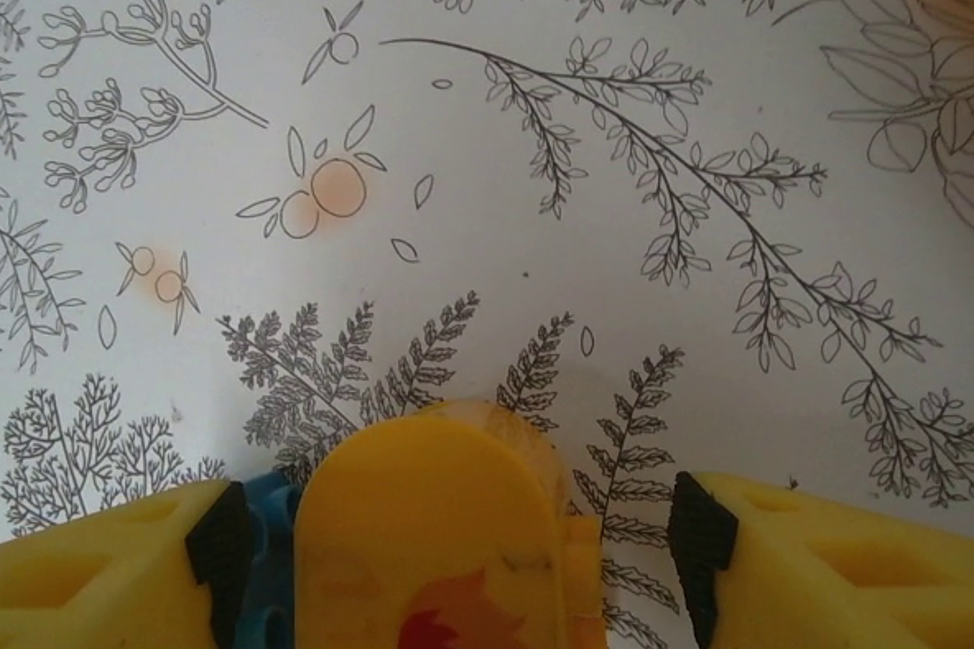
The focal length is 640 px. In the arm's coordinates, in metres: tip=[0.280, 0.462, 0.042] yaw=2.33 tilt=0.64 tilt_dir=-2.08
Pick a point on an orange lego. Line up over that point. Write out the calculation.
Orange lego: pixel (438, 546)
Where the gripper would land: (460, 506)
Gap right in the picture ~ -0.002 m
Gap up in the picture ~ -0.004 m
Picture right, in the arm's axes = (cos(yaw), sin(yaw)) = (cos(2.33), sin(2.33)) = (-0.688, 0.725)
Picture up, in the arm's axes = (-sin(yaw), cos(yaw)) = (-0.725, -0.688)
Move = gap right * picture right + gap up * picture up = -0.002 * (-0.688, 0.725) + (-0.004) * (-0.725, -0.688) = (0.004, 0.001) m
Goal = tip + move = (0.280, 0.462) + (0.004, 0.001) = (0.284, 0.463) m
Distance to move = sqrt(0.004**2 + 0.001**2) = 0.004 m
Lined up to begin with (within 0.02 m)? 0.004 < 0.02, so yes
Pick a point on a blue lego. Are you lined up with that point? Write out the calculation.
Blue lego: pixel (262, 631)
Where the gripper would land: (460, 506)
Gap right in the picture ~ -0.033 m
Gap up in the picture ~ -0.020 m
Picture right, in the arm's axes = (cos(yaw), sin(yaw)) = (cos(2.33), sin(2.33)) = (-0.688, 0.725)
Picture up, in the arm's axes = (-sin(yaw), cos(yaw)) = (-0.725, -0.688)
Move = gap right * picture right + gap up * picture up = -0.033 * (-0.688, 0.725) + (-0.020) * (-0.725, -0.688) = (0.037, -0.010) m
Goal = tip + move = (0.280, 0.462) + (0.037, -0.010) = (0.317, 0.452) m
Distance to move = sqrt(0.037**2 + (-0.010)**2) = 0.038 m
Lined up (within 0.02 m)? 0.038 >= 0.02, so no
